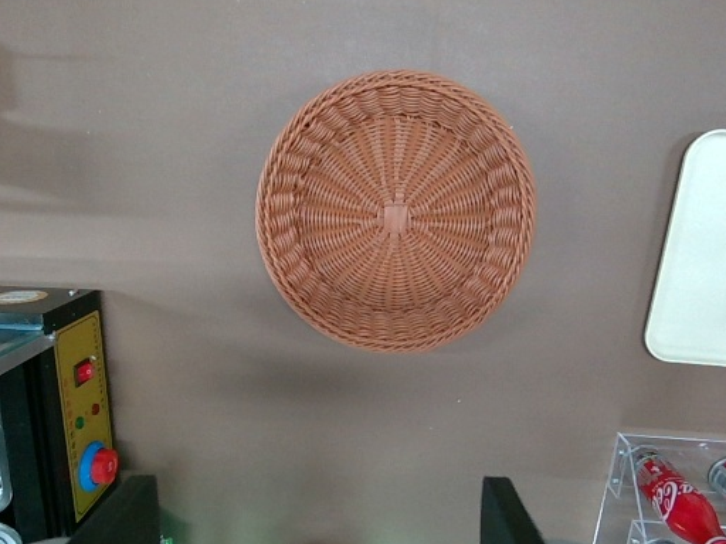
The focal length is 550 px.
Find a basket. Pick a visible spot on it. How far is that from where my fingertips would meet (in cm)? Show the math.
Where the fingertips would meet: at (324, 485), depth: about 16.3 cm
Basket: at (397, 189), depth: about 61.1 cm
Ahead = object depth - fingertip depth = 61.1 - 16.3 = 44.8 cm
Right of the fingertips: about 4.8 cm
Down from the fingertips: about -18.6 cm
Total distance = sqrt(ahead^2 + right^2 + down^2) = sqrt(44.8^2 + 4.8^2 + (-18.6)^2) = 48.7 cm
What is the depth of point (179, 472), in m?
0.732
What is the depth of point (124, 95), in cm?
60.9
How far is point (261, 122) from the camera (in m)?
0.610
